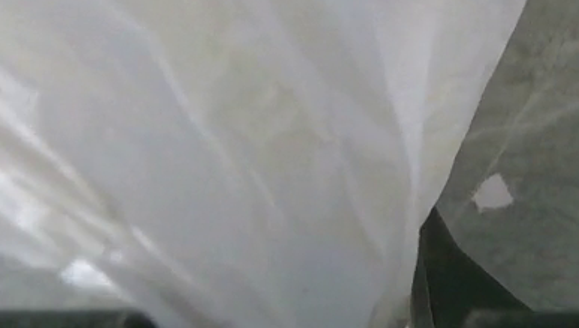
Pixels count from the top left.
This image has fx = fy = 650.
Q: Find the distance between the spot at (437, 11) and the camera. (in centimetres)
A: The spot at (437, 11) sits about 14.3 centimetres away.
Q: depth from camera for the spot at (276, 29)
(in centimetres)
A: 15.3 centimetres, roughly.
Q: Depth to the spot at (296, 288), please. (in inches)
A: The camera is 3.6 inches from the spot at (296, 288).
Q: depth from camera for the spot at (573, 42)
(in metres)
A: 0.136 metres or so.
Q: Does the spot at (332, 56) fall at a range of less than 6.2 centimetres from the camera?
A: no
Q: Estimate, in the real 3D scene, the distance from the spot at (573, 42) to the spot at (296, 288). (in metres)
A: About 0.088 metres.
